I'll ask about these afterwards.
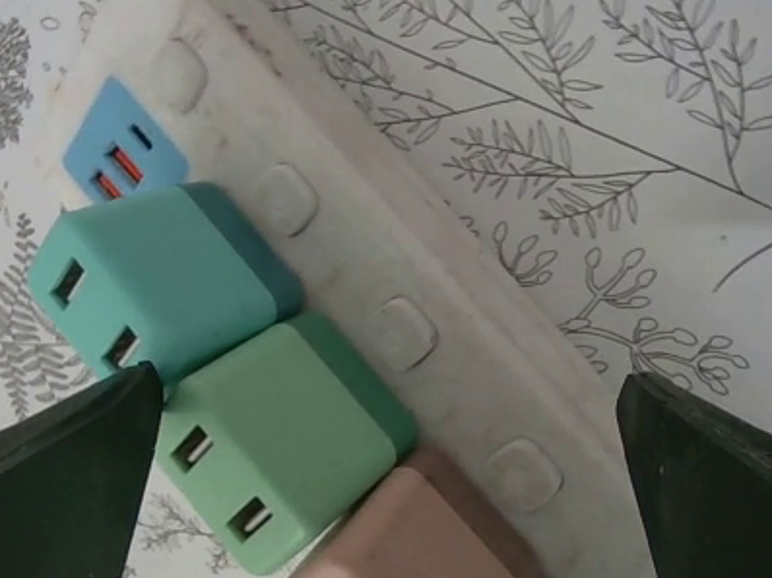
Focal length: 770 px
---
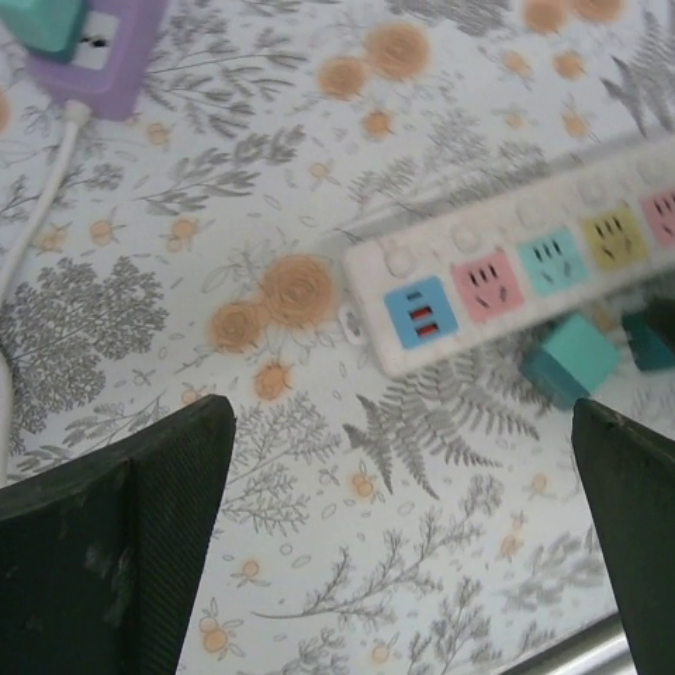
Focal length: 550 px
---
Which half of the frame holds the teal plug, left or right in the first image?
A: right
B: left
B
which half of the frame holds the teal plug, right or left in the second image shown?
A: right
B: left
A
